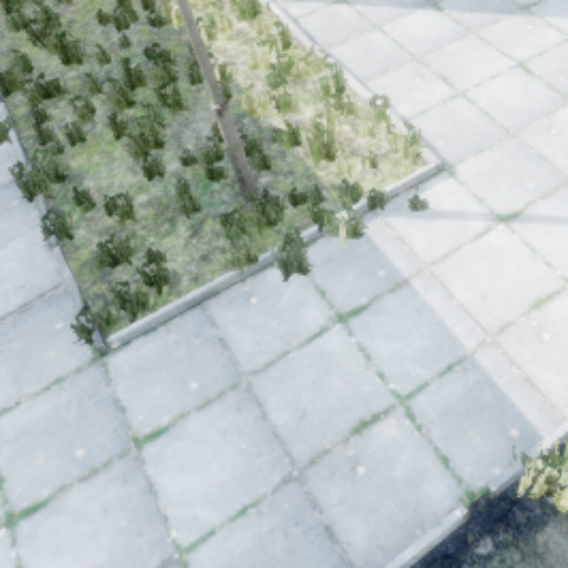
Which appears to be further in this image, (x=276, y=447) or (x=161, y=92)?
(x=161, y=92)

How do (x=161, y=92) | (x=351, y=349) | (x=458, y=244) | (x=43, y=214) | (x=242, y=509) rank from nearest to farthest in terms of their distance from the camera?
(x=242, y=509)
(x=351, y=349)
(x=458, y=244)
(x=43, y=214)
(x=161, y=92)

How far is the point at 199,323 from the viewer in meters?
7.04

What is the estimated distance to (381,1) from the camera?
390 inches

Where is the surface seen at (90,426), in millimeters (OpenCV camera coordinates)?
(-1562, 1114, 6648)

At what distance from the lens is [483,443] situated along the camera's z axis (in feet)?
18.9

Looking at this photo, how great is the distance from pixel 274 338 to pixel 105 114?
14.3 ft

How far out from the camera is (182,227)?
783cm

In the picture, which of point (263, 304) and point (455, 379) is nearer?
point (455, 379)

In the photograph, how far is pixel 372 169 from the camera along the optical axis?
7797 millimetres

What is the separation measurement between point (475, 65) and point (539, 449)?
5.27 metres

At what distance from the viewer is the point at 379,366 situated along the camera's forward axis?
20.9 feet

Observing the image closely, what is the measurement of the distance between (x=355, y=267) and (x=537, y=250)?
1.86 metres

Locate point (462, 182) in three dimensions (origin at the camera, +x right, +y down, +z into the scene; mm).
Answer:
(2008, -1137, 7417)

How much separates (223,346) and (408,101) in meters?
3.88

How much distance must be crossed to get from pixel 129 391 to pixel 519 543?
354 centimetres

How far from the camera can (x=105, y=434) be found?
21.5 feet

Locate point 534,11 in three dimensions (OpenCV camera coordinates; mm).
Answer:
(3676, -3988, 9083)

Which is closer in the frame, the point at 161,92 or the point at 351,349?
the point at 351,349

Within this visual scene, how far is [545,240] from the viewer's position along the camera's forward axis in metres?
6.74

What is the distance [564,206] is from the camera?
22.8 feet

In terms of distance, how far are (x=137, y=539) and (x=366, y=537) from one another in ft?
5.71

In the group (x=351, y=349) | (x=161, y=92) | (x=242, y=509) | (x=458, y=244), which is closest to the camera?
(x=242, y=509)
